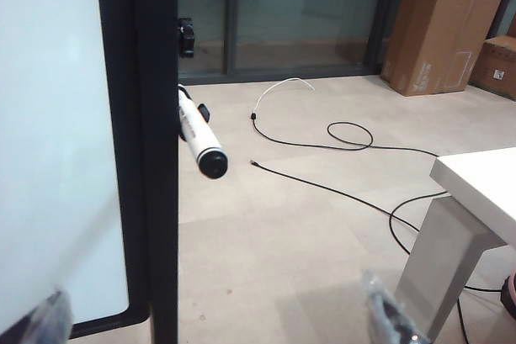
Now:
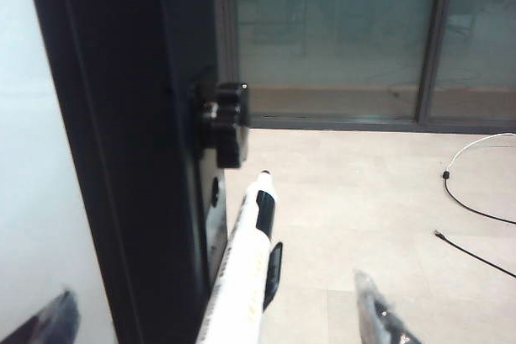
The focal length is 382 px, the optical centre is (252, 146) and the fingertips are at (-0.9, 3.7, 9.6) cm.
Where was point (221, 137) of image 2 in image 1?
[189, 43]
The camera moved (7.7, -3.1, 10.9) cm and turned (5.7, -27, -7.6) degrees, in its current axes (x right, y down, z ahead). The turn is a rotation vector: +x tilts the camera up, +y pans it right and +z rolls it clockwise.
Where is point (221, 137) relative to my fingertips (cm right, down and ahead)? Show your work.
Same point in image 1: (189, 43)
Lens distortion: small
With the camera's turn undone = (189, 43) rotated by (-5.7, 27, 7.6) degrees = (385, 85)
Disparity in x = 385 − 221 = 164 px
Pixels from centre = 385 − 252 = 133 px
Depth = (focal length × move right − pixels from centre × move ahead) / disparity = (382 × 7.7 − 133 × 10.9) / 164 = (2941.4 − 1449.7) / 164 = 1491.7 / 164 = 9.1 cm
Right of the camera = (x − centre x) × depth / focal length = (221 − 252) × 9.1 / 382 = -0.7 cm
Down from the camera = (y − centre y) × depth / focal length = (137 − 146) × 9.1 / 382 = -0.2 cm
From the fingertips = (right, down, depth) − fingertips = (-0.7, -0.2, 9.1) − (-0.9, 3.7, 9.6) = (0.2, -3.9, -0.5) cm
Is that point where the fingertips would close? no
